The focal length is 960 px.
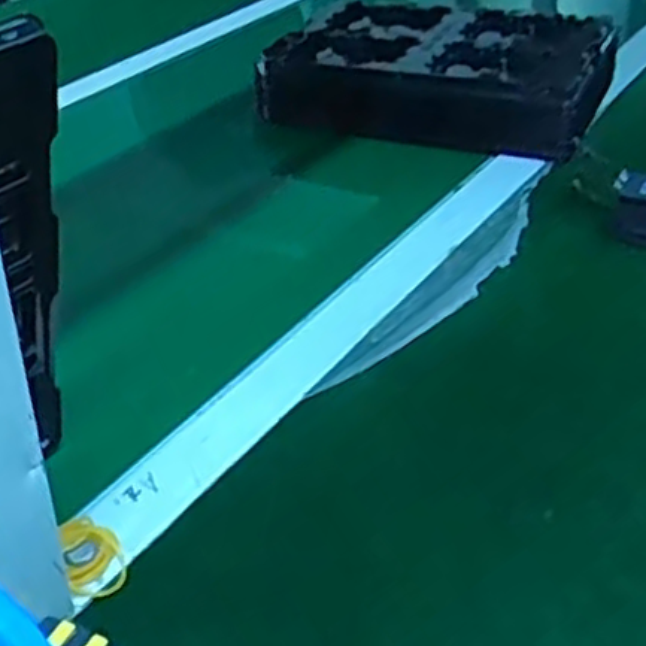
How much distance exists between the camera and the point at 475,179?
777 millimetres

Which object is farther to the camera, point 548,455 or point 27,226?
point 548,455

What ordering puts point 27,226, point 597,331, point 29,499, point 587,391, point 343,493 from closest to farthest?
1. point 29,499
2. point 27,226
3. point 343,493
4. point 587,391
5. point 597,331

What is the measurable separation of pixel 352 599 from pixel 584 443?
154mm

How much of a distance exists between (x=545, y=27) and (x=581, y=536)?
605mm

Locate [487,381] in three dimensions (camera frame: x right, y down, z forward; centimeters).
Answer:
(9.4, 3.3, 55.8)

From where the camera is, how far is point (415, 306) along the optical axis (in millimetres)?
638

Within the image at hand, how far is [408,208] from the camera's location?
90.5 cm

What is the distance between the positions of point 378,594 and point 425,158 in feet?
1.63

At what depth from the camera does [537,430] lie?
20.41 inches

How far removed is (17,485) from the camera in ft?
1.20

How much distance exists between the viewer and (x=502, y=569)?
17.71 inches

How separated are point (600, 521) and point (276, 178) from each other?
1.904ft

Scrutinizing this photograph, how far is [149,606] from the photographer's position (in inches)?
16.72

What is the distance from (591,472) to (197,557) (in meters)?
0.20

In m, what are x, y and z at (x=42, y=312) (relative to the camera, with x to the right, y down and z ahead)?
(-0.132, -0.005, 0.447)

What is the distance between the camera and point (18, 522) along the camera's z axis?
1.248 ft

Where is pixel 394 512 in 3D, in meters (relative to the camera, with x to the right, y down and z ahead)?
(0.035, 0.094, 0.480)

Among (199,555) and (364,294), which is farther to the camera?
(364,294)

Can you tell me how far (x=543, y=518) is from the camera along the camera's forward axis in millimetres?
474

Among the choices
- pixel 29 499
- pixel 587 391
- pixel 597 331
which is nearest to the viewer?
pixel 29 499

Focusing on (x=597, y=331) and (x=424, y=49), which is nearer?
(x=597, y=331)

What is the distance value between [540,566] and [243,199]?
0.63m
